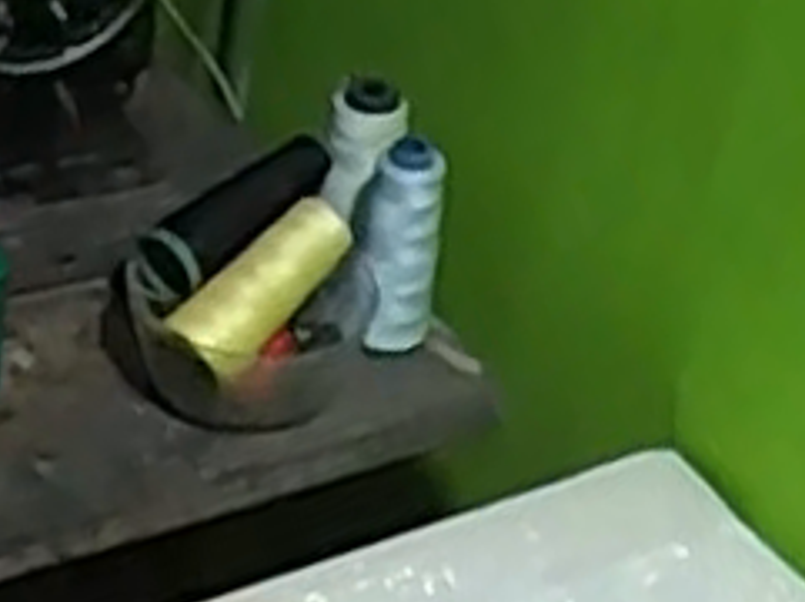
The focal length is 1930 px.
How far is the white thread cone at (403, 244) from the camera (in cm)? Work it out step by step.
Opposite edges: (410, 134), (388, 354)
Actual size ≈ 11.2 cm
Size in pixels = √((410 − 388)² + (354 − 134)²) = 221 px
Distance = focal length × actual size / size in pixels = 1930 × 11.2 / 221 = 97.8 cm
